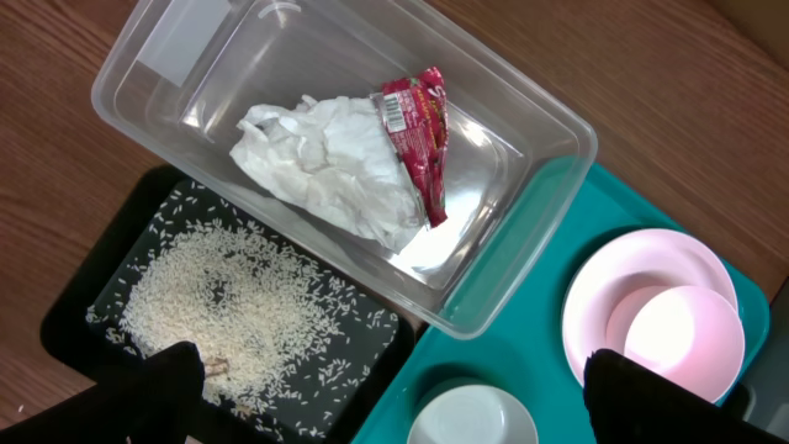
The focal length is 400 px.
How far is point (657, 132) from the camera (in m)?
0.409
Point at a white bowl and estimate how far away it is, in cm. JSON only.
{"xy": [475, 415], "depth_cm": 39.6}
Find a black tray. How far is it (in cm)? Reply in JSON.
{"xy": [75, 343], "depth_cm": 35.6}
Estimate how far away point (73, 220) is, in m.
0.357
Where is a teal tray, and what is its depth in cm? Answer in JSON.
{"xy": [513, 357], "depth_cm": 40.2}
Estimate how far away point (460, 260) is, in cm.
39.1
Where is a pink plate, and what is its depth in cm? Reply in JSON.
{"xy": [654, 258], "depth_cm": 39.9}
